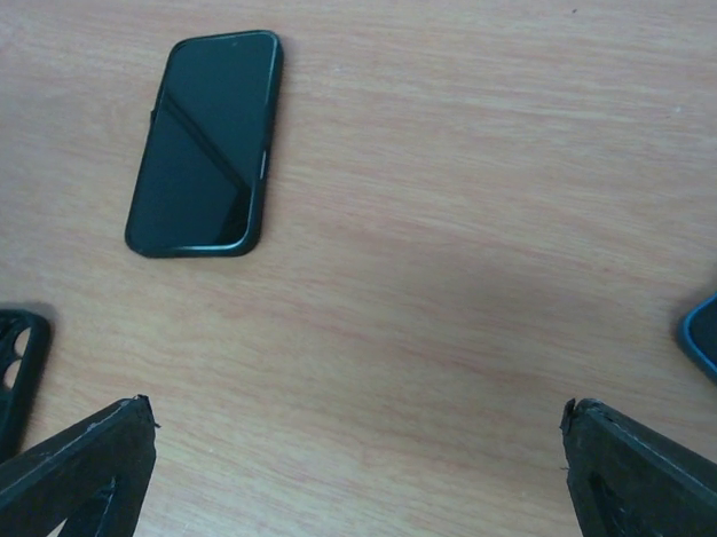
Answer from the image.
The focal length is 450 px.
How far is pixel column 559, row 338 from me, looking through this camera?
The estimated depth of pixel column 559, row 338 from the camera is 20.1 cm.
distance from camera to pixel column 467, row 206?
In this image, the depth of pixel column 467, row 206 is roughly 23.0 cm.
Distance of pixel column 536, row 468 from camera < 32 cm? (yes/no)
Yes.
